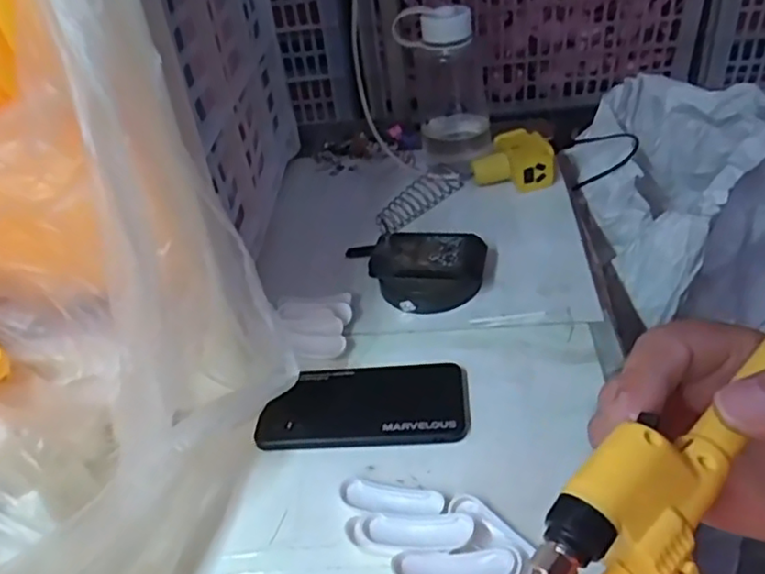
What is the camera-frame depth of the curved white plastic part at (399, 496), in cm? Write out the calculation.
Edges: (341, 490), (444, 507)
Physical span parallel to the image plane ≈ 7.0 cm
Span in pixels = √((444 - 341)² + (507 - 490)²) = 104 px
Focal length ≈ 620 px
Distance from the camera = focal length × physical span / span in pixels = 620 × 7.0 / 104 = 41.7 cm
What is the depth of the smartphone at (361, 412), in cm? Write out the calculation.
Edges: (261, 412), (468, 402)
Physical span parallel to the image plane ≈ 16.3 cm
Span in pixels = √((468 - 261)² + (412 - 402)²) = 207 px
Distance from the camera = focal length × physical span / span in pixels = 620 × 16.3 / 207 = 48.8 cm
